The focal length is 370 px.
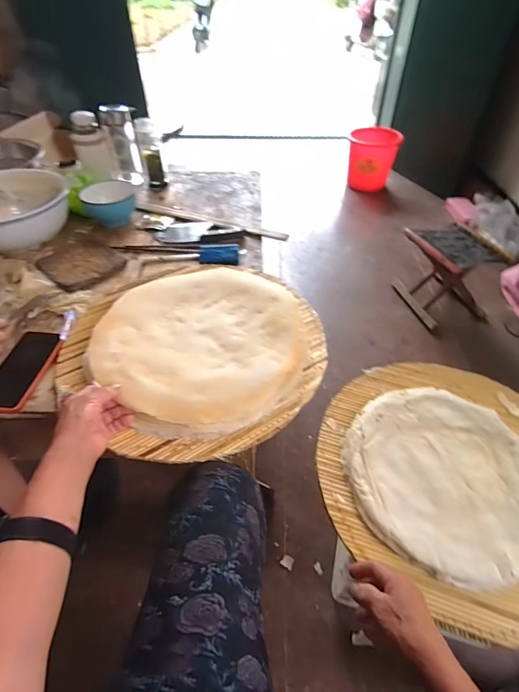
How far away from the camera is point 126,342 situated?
614mm

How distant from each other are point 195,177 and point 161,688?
1245 millimetres

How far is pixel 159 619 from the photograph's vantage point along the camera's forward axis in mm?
413

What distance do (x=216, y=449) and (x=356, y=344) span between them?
943 millimetres

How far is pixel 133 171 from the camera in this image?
1187mm

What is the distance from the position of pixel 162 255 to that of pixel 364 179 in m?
1.750

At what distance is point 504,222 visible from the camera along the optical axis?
5.430 feet

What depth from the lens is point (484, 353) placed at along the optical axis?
129.6 cm

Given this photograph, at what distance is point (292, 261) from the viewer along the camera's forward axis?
1.707m

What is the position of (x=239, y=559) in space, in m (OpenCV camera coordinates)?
(-0.025, 0.258, 0.455)

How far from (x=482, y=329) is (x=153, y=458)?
127.0 cm

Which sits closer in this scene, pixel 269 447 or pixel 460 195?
pixel 269 447

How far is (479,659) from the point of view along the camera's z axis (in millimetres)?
692

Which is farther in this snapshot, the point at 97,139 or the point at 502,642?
the point at 97,139

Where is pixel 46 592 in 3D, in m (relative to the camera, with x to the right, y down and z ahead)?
(-0.194, 0.224, 0.343)

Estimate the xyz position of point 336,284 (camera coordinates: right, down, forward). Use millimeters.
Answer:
(333, -270, 1608)

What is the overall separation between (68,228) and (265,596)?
1028 mm

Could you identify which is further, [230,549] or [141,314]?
[141,314]

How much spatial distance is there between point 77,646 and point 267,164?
2.671 metres

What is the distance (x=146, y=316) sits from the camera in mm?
667

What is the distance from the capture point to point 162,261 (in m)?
0.871

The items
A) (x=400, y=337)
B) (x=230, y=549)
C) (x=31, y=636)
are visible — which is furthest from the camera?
(x=400, y=337)

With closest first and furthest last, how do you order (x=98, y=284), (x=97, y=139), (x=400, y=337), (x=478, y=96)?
(x=98, y=284) < (x=97, y=139) < (x=400, y=337) < (x=478, y=96)
